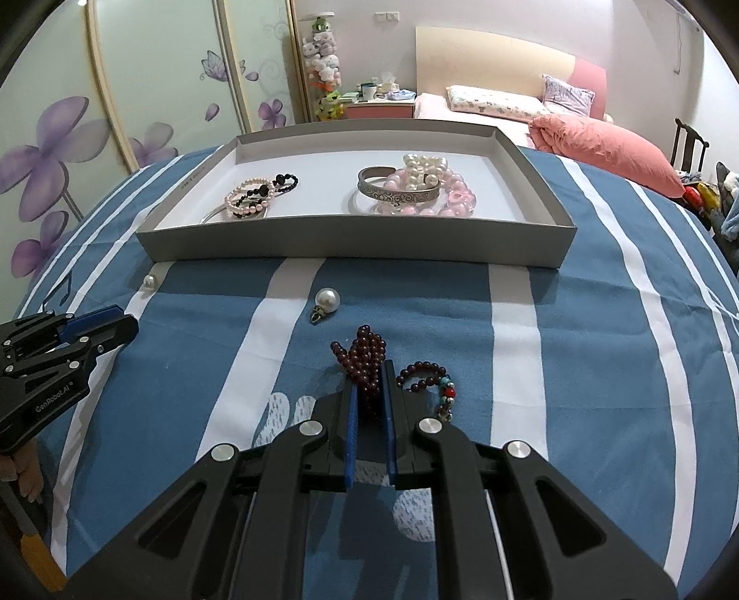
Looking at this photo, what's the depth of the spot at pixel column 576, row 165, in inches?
About 11.0 in.
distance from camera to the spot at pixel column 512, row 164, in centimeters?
Maybe 23.3 cm.
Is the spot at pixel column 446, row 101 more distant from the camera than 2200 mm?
no
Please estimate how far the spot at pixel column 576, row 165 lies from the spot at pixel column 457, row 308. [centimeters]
roughly 32.3 cm
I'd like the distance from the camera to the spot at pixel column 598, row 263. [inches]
6.5 in, roughly.
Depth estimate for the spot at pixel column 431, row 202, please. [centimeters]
20.3 cm, roughly.
